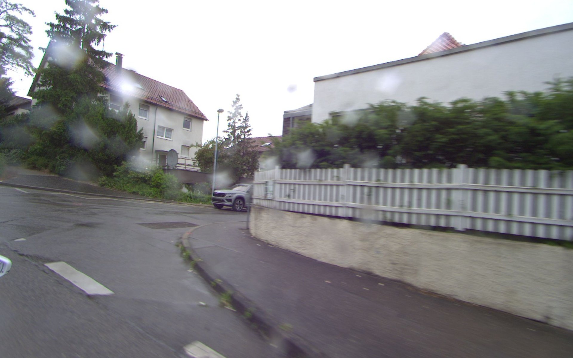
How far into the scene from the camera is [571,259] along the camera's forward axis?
3666 mm

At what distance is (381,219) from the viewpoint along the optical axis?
4.99m

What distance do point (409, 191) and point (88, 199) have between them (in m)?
12.4

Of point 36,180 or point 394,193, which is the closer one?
point 394,193

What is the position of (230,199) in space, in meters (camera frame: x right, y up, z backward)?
(-3.17, -0.63, -16.25)

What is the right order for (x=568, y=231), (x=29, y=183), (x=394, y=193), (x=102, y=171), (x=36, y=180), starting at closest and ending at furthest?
(x=568, y=231)
(x=394, y=193)
(x=29, y=183)
(x=36, y=180)
(x=102, y=171)

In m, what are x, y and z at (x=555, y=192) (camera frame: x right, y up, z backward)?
(3.45, -0.06, -3.79)

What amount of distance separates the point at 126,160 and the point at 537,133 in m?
19.3

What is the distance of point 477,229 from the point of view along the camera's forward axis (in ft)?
14.5

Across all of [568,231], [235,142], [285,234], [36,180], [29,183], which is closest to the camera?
[568,231]

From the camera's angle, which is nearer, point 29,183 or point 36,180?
point 29,183

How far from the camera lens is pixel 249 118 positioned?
76.3ft

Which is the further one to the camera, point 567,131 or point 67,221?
point 67,221

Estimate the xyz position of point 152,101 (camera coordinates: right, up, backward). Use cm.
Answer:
(-1384, 844, -3016)

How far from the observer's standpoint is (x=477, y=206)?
444 cm

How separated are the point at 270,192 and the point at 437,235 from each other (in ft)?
11.9

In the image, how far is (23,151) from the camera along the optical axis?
21039 mm

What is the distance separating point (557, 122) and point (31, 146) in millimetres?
29031

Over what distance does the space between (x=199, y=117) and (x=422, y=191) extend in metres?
33.2

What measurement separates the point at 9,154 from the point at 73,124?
27.8ft

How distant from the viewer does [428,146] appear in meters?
5.16

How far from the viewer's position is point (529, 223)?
3917 millimetres

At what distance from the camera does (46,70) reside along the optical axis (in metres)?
17.4
